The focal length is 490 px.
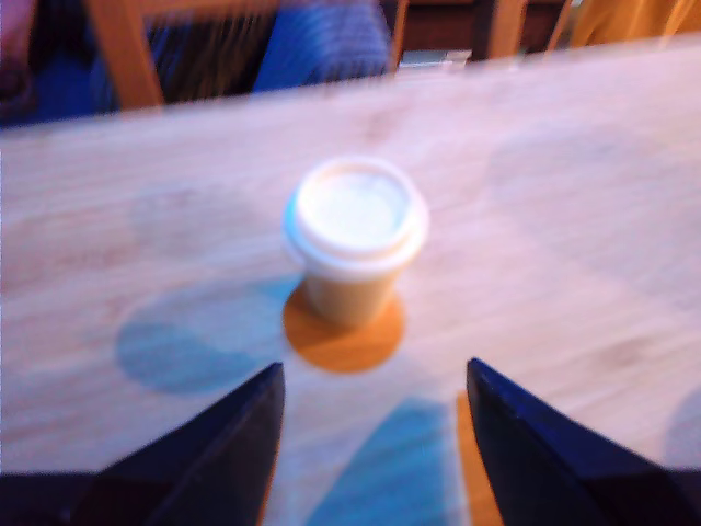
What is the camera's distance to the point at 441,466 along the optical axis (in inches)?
5.07

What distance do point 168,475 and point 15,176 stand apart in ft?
0.52

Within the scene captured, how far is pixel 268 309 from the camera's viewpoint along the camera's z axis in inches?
6.12

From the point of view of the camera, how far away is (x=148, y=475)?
0.251 feet

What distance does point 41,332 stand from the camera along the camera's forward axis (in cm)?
14.6

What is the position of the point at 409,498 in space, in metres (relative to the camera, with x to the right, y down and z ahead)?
(0.014, 0.058, 0.123)

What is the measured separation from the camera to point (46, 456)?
0.410ft

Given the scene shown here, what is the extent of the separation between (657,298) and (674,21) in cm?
167.3

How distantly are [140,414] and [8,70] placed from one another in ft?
2.60

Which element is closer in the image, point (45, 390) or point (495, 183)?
point (45, 390)

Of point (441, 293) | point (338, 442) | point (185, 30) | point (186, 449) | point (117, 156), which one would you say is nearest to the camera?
point (186, 449)

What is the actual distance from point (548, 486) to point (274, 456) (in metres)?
0.06

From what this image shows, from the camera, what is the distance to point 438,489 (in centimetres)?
12.5

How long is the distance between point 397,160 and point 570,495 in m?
0.15

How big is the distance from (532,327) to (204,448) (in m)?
0.11

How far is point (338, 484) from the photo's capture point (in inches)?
4.91

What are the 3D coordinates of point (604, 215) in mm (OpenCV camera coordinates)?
(96, -20, 191)

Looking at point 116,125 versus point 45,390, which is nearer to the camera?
point 45,390

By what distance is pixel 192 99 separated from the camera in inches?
22.56

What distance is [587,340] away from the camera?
0.510 feet

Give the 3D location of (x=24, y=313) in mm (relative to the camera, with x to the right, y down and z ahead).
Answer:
(-99, 14, 150)

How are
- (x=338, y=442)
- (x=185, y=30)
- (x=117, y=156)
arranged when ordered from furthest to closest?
(x=185, y=30) → (x=117, y=156) → (x=338, y=442)

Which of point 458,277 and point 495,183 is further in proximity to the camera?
point 495,183
